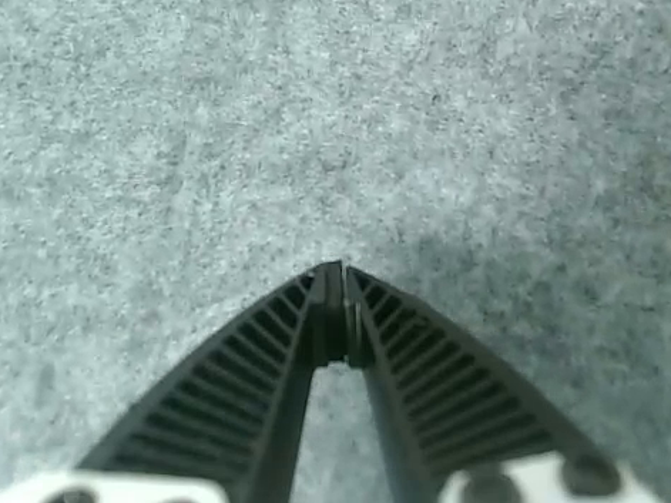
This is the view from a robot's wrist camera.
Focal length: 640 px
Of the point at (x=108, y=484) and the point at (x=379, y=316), the point at (x=379, y=316) is lower.
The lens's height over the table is 6.3 in.
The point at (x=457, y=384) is 2.4 in above the table.
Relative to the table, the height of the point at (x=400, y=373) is 2.3 in.
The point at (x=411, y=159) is 0.0 in above the table.
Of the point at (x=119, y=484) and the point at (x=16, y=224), the point at (x=16, y=224) is lower.
